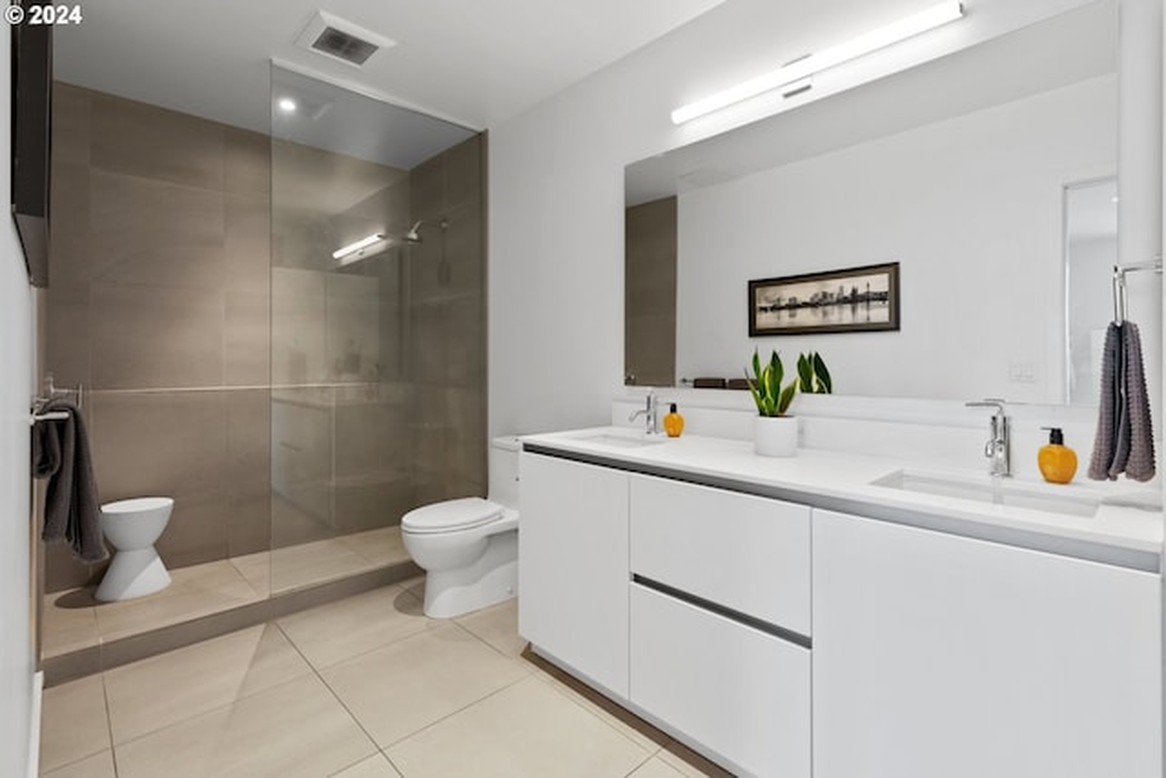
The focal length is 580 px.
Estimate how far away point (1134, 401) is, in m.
1.176
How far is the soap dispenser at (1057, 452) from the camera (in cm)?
138.2
